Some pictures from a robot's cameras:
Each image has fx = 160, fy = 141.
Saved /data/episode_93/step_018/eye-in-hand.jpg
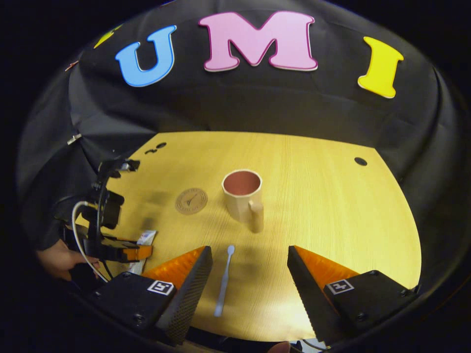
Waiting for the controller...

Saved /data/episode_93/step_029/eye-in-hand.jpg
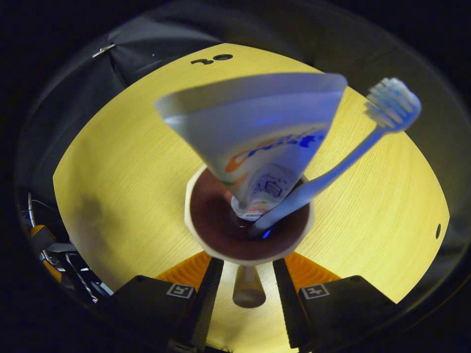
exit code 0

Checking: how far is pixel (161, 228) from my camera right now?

0.187 meters

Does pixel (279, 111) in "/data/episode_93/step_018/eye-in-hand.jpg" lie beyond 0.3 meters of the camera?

Yes

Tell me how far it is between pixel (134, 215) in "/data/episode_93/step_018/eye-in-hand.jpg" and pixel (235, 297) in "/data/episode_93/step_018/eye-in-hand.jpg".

0.362 meters

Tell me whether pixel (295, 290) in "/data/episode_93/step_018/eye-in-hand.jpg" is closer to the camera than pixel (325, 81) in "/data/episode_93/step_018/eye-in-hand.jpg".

Yes

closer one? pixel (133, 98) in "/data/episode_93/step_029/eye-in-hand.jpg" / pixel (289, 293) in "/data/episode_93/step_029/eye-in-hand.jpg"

Pixel (289, 293) in "/data/episode_93/step_029/eye-in-hand.jpg"

